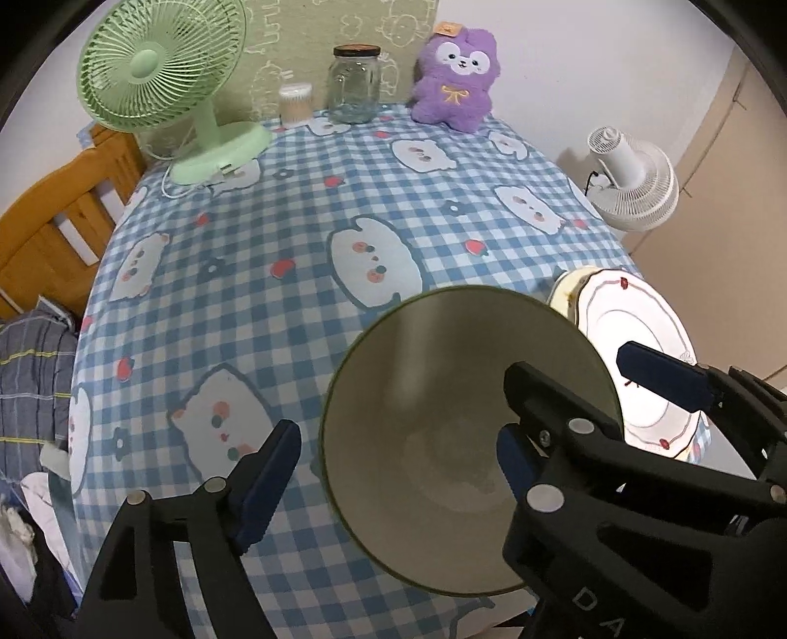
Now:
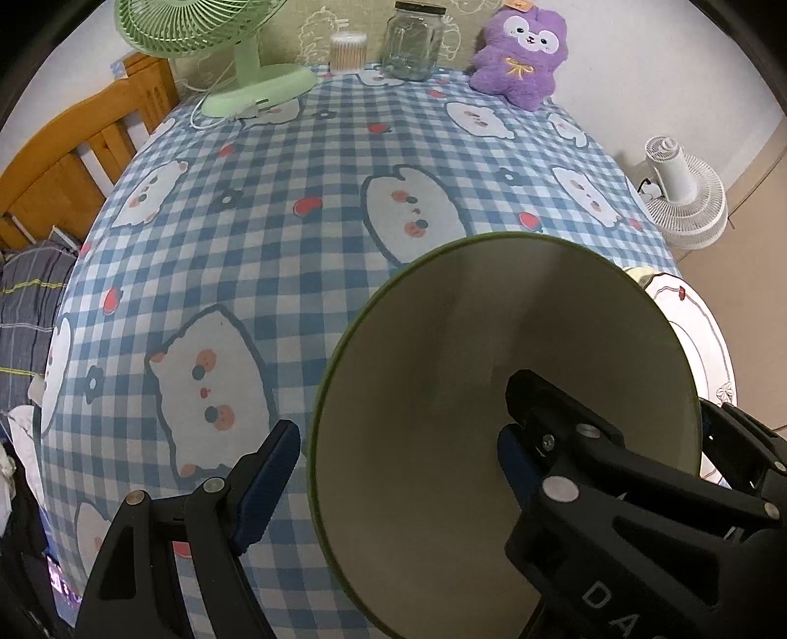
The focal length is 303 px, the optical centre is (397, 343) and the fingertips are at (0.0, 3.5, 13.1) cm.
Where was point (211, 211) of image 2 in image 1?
[200, 280]
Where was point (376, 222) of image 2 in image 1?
[342, 274]
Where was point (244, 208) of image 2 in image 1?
[229, 275]
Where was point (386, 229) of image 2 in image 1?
[352, 279]
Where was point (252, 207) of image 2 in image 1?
[235, 274]
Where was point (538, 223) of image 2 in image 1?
[484, 247]
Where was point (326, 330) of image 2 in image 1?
[316, 373]
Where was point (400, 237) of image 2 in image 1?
[364, 284]
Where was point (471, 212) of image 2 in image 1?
[423, 250]
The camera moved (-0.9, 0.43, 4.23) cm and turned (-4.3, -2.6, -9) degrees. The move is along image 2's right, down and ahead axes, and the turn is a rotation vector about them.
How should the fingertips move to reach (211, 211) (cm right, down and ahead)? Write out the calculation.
Same point in image 1: (200, 280)
Lens distortion: too large to triangulate
Estimated depth ≈ 19.8 cm
Right of the camera ≈ -15.3 cm
Down from the camera ≈ -10.9 cm
From the fingertips = (right, down, depth) - fingertips = (-15.3, -10.9, 19.8) - (0.0, 3.5, 13.1) = (-15.3, -14.4, 6.7) cm
Would closing now pinch that exact spot? no
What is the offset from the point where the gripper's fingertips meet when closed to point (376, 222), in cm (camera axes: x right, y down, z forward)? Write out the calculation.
Same point in image 1: (342, 274)
Lens distortion: too large to triangulate
Estimated depth ≈ 20.8 cm
Right of the camera ≈ -1.5 cm
Down from the camera ≈ -8.8 cm
From the fingertips = (right, down, depth) - fingertips = (-1.5, -8.8, 20.8) - (0.0, 3.5, 13.1) = (-1.5, -12.3, 7.7) cm
Would closing now pinch that exact spot? no
